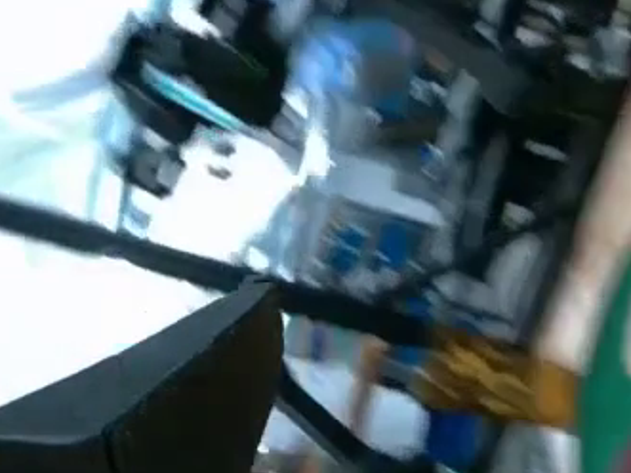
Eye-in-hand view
> At what distance from the camera does pixel (262, 330) appear? Tell me briefly.
Looks like 10 centimetres.
> Depth estimate for pixel (469, 342), please. Tell me briefly.
Looks like 63 centimetres.
> How far back is pixel (546, 464) relative to pixel (90, 401), as seen by the camera? Answer in a sentence.
The gap is 57 centimetres.
> Checking: how far is pixel (25, 216) from pixel (384, 46)? Tell me briefly.
Just about 87 centimetres.
> is pixel (384, 46) closer than 300 centimetres to the camera
Write 1 for yes and 0 for no.
1
> Is pixel (25, 216) less than 40 centimetres from the camera? Write 1 for yes and 0 for no.
0
> what is distance of pixel (557, 205) to the camera
Tell me briefly.
76 centimetres, roughly.
